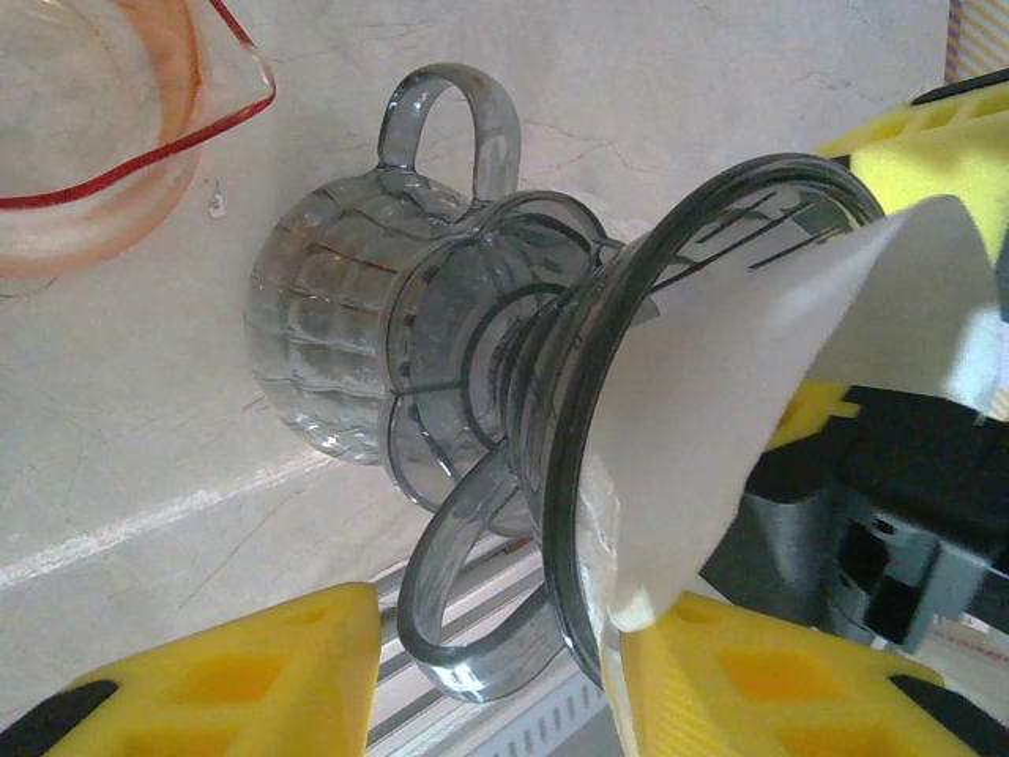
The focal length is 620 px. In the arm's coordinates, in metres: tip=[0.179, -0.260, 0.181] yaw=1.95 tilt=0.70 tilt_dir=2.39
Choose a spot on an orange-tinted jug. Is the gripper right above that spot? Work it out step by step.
Orange-tinted jug: at (95, 160)
Going straight down, the gripper lands at: (219, 417)
Gap right in the picture: about -0.030 m
Gap up in the picture: about 0.085 m
Picture right, in the arm's axes = (cos(yaw), sin(yaw)) = (cos(1.95), sin(1.95)) = (-0.370, 0.929)
Picture up, in the arm's axes = (-sin(yaw), cos(yaw)) = (-0.929, -0.370)
Move = gap right * picture right + gap up * picture up = -0.030 * (-0.370, 0.929) + 0.085 * (-0.929, -0.370) = (-0.068, -0.059) m
Goal = tip + move = (0.179, -0.260) + (-0.068, -0.059) = (0.111, -0.319) m
Length of the move = sqrt((-0.068)^2 + (-0.059)^2) = 0.090 m
Lined up (within 0.02 m)? 0.090 >= 0.02, so no
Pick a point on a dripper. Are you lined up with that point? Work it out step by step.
Dripper: at (551, 363)
Going straight down, the gripper lands at: (219, 417)
Gap right in the picture: about 0.017 m
Gap up in the picture: about 0.035 m
Picture right, in the arm's axes = (cos(yaw), sin(yaw)) = (cos(1.95), sin(1.95)) = (-0.370, 0.929)
Picture up, in the arm's axes = (-sin(yaw), cos(yaw)) = (-0.929, -0.370)
Move = gap right * picture right + gap up * picture up = 0.017 * (-0.370, 0.929) + 0.035 * (-0.929, -0.370) = (-0.039, 0.003) m
Goal = tip + move = (0.179, -0.260) + (-0.039, 0.003) = (0.140, -0.257) m
Length of the move = sqrt((-0.039)^2 + 0.003^2) = 0.039 m
Lined up (within 0.02 m)? 0.039 >= 0.02, so no
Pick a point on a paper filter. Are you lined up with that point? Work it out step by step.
Paper filter: at (759, 410)
Going straight down, the gripper lands at: (219, 417)
Gap right in the picture: about 0.021 m
Gap up in the picture: about 0.033 m
Picture right, in the arm's axes = (cos(yaw), sin(yaw)) = (cos(1.95), sin(1.95)) = (-0.370, 0.929)
Picture up, in the arm's axes = (-sin(yaw), cos(yaw)) = (-0.929, -0.370)
Move = gap right * picture right + gap up * picture up = 0.021 * (-0.370, 0.929) + 0.033 * (-0.929, -0.370) = (-0.038, 0.007) m
Goal = tip + move = (0.179, -0.260) + (-0.038, 0.007) = (0.141, -0.253) m
Length of the move = sqrt((-0.038)^2 + 0.007^2) = 0.039 m
Lined up (within 0.02 m)? 0.039 >= 0.02, so no
